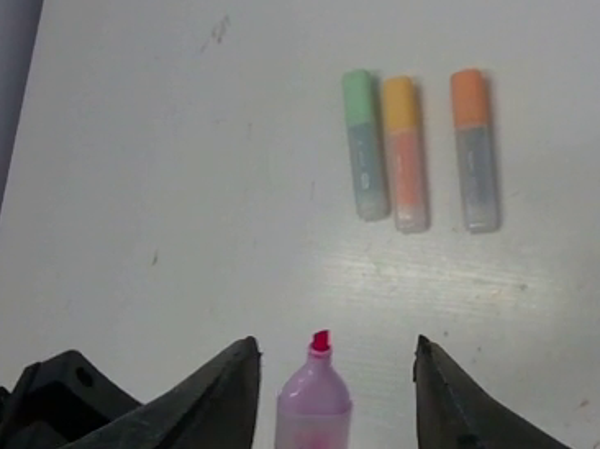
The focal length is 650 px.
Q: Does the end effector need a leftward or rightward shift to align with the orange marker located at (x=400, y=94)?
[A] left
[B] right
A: B
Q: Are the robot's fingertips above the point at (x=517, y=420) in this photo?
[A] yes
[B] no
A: A
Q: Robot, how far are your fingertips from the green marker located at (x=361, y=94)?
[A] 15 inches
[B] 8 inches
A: A
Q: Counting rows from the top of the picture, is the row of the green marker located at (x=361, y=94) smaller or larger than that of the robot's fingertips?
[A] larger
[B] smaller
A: B
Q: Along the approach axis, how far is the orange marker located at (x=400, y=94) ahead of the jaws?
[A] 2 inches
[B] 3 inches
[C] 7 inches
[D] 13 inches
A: D
